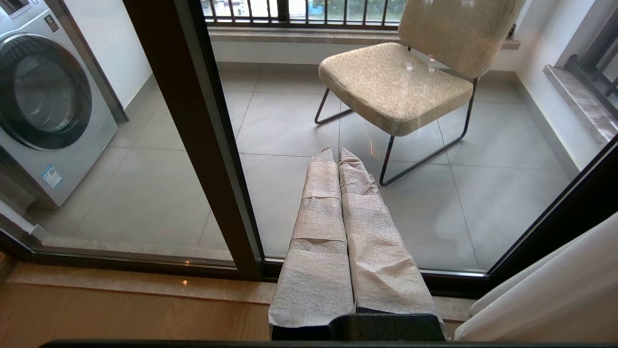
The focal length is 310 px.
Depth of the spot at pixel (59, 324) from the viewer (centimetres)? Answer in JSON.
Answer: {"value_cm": 115.9}
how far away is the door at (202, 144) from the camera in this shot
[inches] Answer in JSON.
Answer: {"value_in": 27.7}
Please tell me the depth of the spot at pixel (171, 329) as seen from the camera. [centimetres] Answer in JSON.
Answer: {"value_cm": 114.2}
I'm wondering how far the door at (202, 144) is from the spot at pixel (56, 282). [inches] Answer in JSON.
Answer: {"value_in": 42.7}
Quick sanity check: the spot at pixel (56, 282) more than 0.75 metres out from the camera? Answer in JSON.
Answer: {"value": true}
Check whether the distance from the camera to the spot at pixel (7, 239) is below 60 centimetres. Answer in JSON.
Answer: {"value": false}
